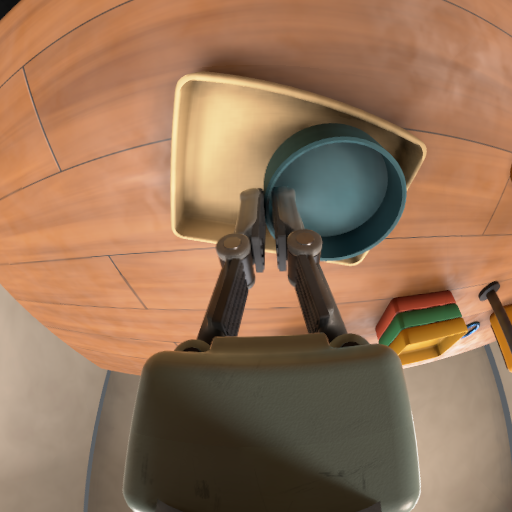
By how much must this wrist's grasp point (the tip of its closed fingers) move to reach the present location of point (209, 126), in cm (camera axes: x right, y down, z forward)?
(-3.8, -6.5, 1.0)

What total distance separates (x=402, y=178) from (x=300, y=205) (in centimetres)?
7.0

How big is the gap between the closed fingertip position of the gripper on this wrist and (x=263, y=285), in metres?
0.146

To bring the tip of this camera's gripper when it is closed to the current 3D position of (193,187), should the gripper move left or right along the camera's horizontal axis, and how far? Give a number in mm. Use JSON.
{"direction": "left", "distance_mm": 55}

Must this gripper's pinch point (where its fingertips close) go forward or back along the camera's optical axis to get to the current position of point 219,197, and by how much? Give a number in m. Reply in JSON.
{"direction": "forward", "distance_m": 0.051}

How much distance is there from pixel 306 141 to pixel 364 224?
0.085 m

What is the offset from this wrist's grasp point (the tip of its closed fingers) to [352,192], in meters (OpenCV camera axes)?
(0.057, -0.021, 0.016)

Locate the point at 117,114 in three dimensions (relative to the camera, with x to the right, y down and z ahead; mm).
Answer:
(-100, -102, 136)

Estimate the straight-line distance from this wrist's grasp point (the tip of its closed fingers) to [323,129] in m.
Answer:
0.058

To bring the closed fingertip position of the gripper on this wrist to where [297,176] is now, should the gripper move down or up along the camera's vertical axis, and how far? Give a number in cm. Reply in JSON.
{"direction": "up", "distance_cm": 2.8}

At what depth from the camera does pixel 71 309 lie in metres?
0.346

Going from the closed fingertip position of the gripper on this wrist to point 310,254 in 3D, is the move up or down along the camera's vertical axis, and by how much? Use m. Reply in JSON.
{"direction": "down", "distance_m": 0.020}

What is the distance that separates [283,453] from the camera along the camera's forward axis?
0.125 ft

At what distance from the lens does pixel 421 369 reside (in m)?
1.734

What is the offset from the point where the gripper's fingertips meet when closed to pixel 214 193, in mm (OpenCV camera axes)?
(-39, -28, 48)

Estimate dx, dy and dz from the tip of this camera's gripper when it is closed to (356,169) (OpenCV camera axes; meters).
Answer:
(0.056, -0.034, 0.003)

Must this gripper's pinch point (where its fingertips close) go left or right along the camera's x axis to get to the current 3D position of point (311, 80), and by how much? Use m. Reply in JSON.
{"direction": "right", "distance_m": 0.028}

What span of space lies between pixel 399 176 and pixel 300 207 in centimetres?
6.9

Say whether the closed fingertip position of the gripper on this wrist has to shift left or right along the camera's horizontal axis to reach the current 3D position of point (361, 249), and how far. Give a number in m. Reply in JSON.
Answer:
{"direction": "right", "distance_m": 0.066}

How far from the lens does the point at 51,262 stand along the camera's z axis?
25.5 cm
